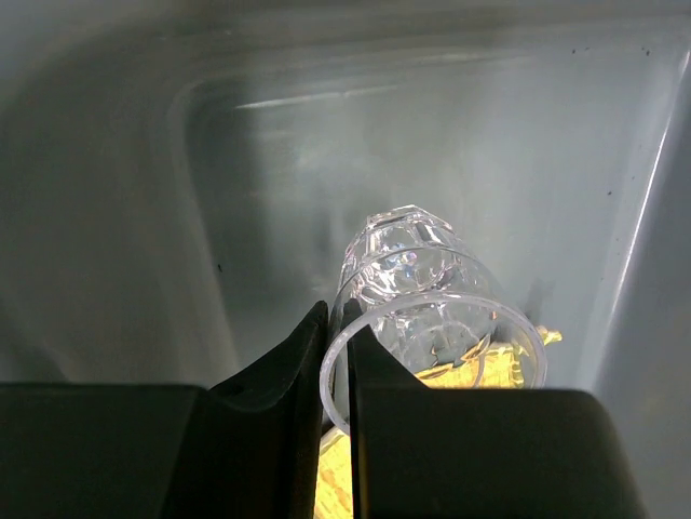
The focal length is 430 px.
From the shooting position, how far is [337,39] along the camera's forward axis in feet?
0.622

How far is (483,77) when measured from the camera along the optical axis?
0.224 meters

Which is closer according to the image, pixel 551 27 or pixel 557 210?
pixel 551 27

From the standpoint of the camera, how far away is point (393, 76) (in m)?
0.206

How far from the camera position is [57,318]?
20.0 cm

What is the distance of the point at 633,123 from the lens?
0.908ft

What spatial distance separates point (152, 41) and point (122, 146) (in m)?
0.044

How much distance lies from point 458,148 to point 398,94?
0.049 meters

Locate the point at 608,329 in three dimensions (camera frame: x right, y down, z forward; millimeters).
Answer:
(221, 63, 366)

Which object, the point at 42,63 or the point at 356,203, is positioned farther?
the point at 356,203

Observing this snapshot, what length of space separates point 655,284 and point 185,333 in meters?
0.338

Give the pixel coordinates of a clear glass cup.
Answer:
[416,276]

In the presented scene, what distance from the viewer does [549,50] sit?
230 mm

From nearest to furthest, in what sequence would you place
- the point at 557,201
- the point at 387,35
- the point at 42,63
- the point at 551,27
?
the point at 42,63 → the point at 387,35 → the point at 551,27 → the point at 557,201

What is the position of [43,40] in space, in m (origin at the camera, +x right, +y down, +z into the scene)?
(-0.114, -0.079, 0.154)

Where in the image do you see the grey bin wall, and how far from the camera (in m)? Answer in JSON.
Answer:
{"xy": [109, 216], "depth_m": 0.188}

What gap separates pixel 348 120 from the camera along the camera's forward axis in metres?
0.208

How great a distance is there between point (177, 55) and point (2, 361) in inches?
6.48

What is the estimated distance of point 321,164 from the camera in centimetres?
21.3
